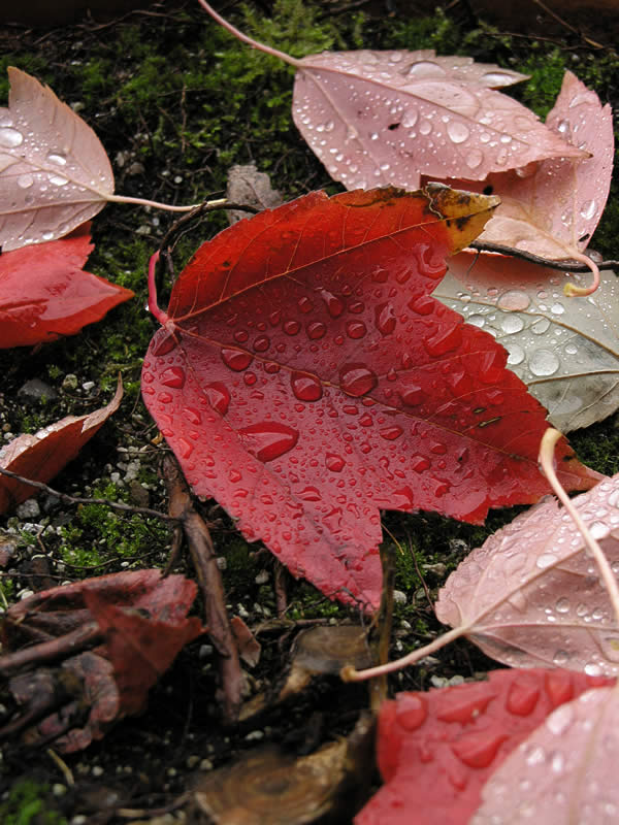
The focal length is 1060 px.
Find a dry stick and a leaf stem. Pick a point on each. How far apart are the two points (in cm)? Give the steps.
Dry stick: pixel (206, 587), depth: about 15.6 cm
Leaf stem: pixel (404, 659), depth: about 14.7 cm
Offset across the image: about 3.0 cm
Depth offset = 15.6 - 14.7 = 0.9 cm
Total distance = sqrt(offset across the image^2 + depth offset^2) = sqrt(3.0^2 + 0.9^2) = 3.1 cm
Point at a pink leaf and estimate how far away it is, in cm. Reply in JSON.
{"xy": [413, 120], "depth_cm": 19.9}
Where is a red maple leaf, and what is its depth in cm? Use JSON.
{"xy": [340, 382], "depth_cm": 16.7}
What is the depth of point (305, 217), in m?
0.161
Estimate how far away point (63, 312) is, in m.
0.187
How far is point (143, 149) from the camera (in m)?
0.219
